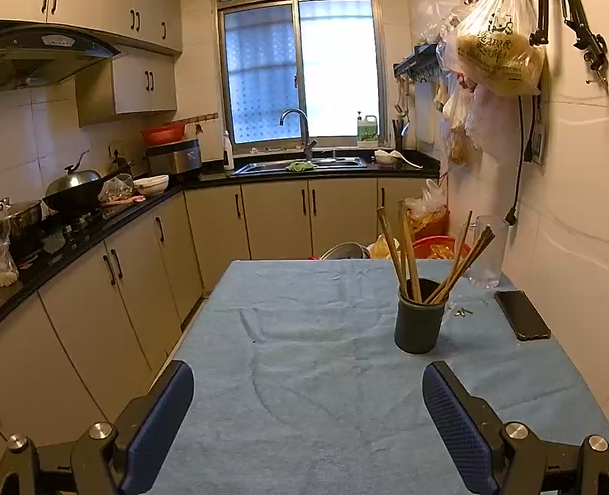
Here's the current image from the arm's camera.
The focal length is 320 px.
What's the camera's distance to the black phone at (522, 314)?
approx. 53.2 centimetres

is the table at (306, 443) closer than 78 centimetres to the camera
yep

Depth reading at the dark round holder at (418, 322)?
approx. 45.9 centimetres

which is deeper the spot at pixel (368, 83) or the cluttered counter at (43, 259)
the spot at pixel (368, 83)

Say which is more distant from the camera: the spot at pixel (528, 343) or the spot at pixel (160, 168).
the spot at pixel (160, 168)

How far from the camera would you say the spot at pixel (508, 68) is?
approx. 56.4 centimetres

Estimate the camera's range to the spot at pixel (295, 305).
approx. 63.8 centimetres

